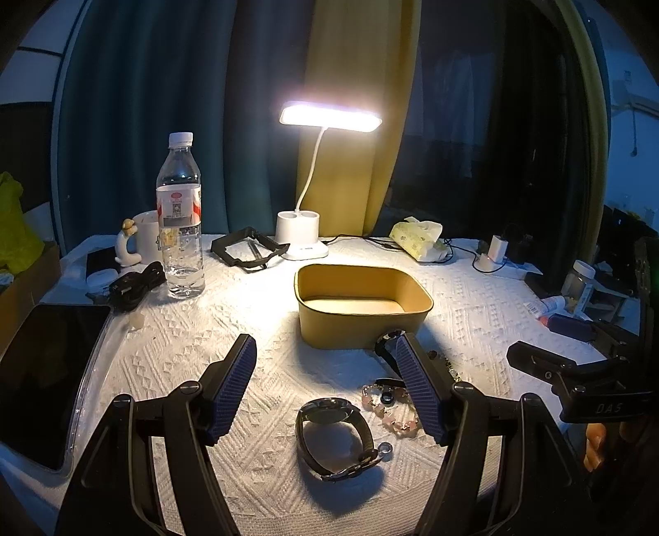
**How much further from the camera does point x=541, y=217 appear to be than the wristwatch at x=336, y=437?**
53.2 cm

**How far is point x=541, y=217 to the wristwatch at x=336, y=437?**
105.0 cm

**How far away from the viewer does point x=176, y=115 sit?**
39.3 cm

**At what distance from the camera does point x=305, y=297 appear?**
35.3 cm

